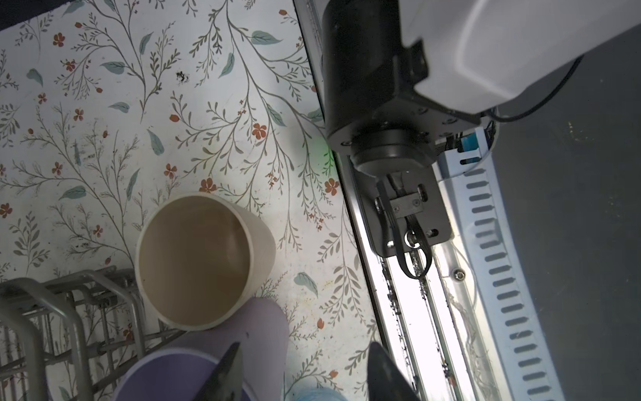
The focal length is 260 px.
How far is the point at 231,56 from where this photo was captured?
27.9 cm

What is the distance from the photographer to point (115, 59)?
0.287m

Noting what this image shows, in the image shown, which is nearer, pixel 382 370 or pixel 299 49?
pixel 382 370

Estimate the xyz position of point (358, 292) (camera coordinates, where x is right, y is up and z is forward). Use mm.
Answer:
(35, -83, 248)

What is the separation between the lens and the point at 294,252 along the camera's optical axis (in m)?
0.254

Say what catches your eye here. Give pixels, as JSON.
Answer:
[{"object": "lilac cup", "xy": [173, 395]}]

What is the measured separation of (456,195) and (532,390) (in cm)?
16.8

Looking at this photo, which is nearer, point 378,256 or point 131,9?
point 378,256

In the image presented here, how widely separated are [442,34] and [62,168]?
1.263 ft

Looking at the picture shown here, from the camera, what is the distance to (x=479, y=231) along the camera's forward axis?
247 mm

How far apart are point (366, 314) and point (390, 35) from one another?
21.3 cm

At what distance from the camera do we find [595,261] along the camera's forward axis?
0.237 m

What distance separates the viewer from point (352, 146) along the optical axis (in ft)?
0.473

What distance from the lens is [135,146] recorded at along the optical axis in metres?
0.275

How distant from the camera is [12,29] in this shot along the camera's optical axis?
0.301 meters

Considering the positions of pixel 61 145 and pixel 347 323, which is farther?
pixel 61 145

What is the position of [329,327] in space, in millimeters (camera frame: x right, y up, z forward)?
(8, -114, 246)

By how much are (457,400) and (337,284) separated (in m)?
0.140
